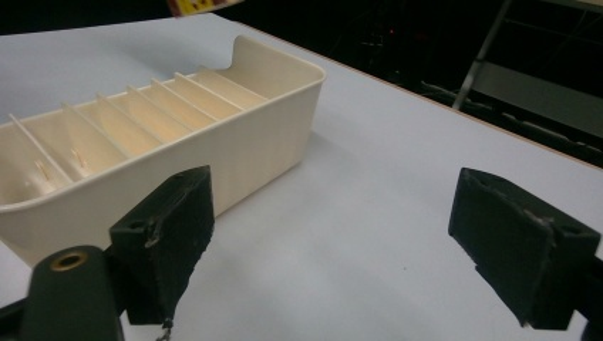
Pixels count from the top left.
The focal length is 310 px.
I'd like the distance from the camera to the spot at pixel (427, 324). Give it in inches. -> 7.9 inches
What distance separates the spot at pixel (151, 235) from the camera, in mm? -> 63 millimetres
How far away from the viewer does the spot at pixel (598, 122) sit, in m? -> 1.297 metres
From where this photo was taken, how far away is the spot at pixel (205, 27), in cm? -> 60.2 centimetres
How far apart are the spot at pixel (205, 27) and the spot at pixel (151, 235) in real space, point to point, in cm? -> 63.2 centimetres
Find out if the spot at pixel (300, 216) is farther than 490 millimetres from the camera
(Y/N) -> N
